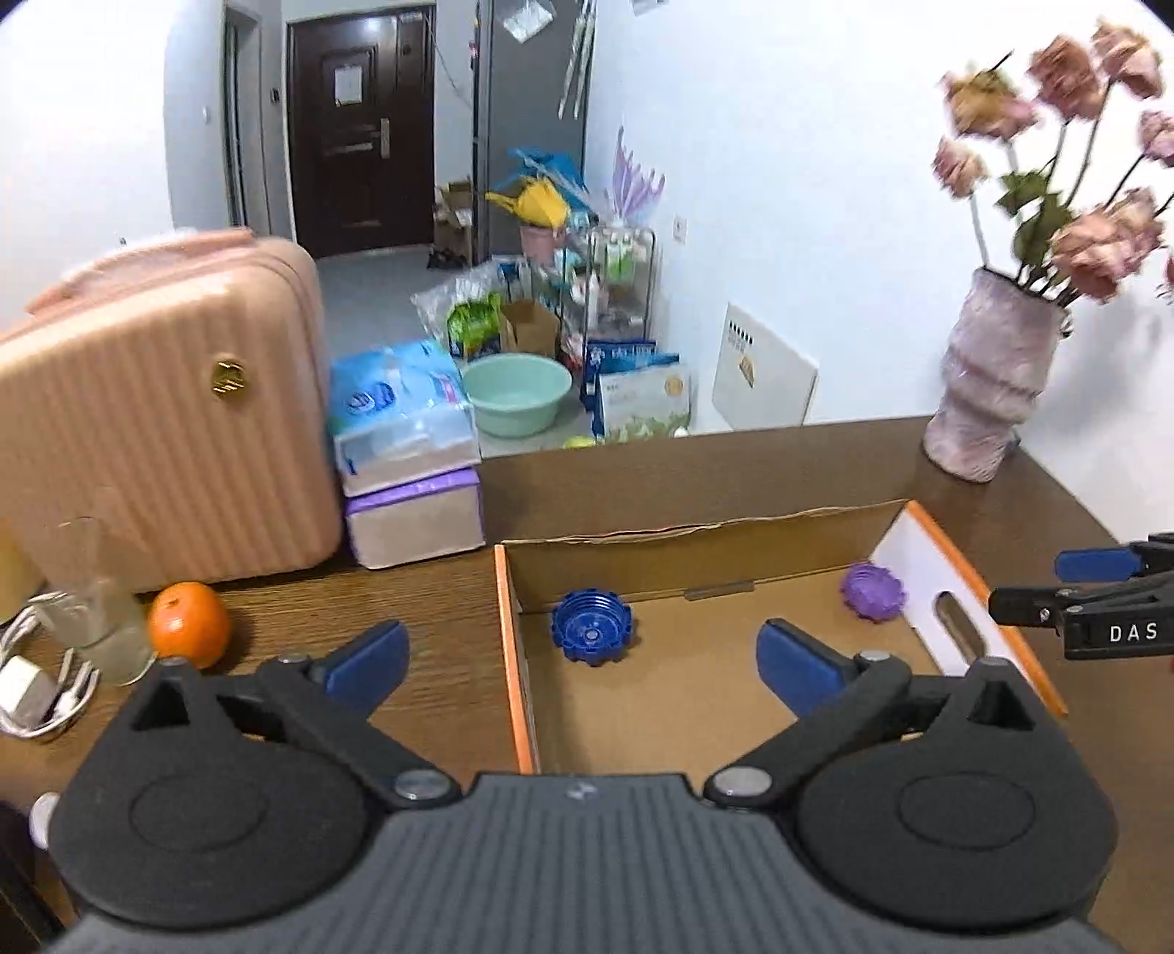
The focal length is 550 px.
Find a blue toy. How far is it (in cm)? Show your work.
Pixel: (593, 626)
Edges: (551, 633), (634, 621)
Apparent size = √((634 − 551)² + (633 − 621)²) = 84 px
Actual size ≈ 5.4 cm
Distance from the camera = focal length × actual size ÷ apparent size = 550 × 5.4 ÷ 84 = 35.4 cm
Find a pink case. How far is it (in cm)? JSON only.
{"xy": [162, 412], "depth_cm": 26.0}
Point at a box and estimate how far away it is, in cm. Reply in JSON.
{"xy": [511, 646], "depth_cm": 27.1}
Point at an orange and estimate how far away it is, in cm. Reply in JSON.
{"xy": [188, 624], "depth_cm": 28.4}
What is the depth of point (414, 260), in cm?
377.7
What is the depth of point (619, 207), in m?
2.093
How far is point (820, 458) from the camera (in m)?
0.557
